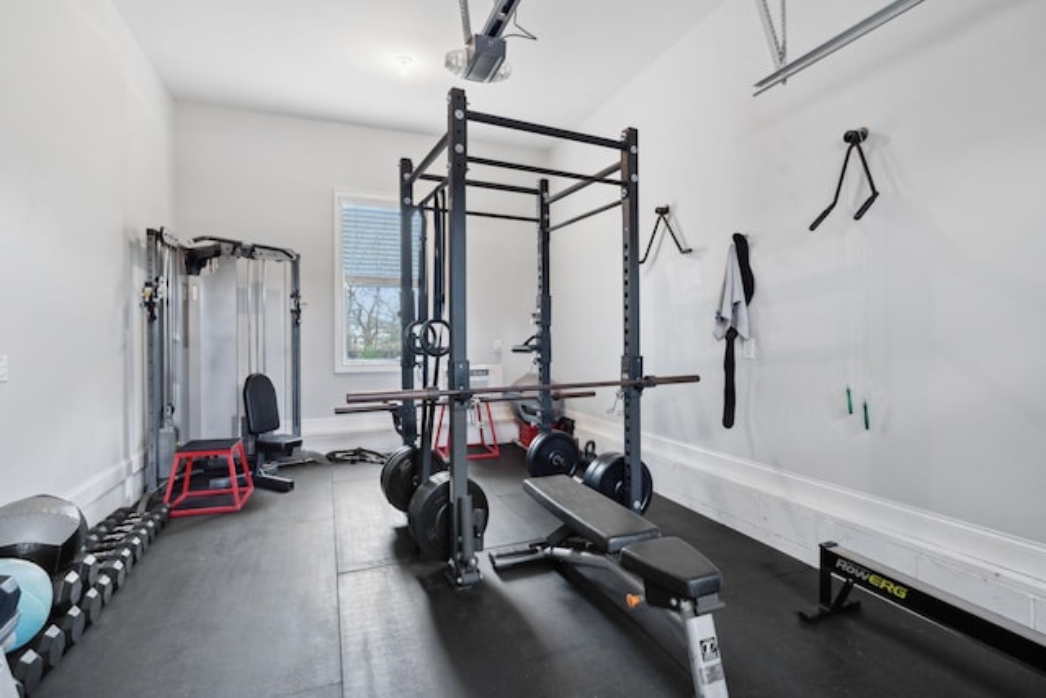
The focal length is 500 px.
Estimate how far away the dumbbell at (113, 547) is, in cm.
272.5
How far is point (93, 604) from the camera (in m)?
2.121
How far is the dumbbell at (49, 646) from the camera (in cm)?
181.0
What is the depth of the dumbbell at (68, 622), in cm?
195.7
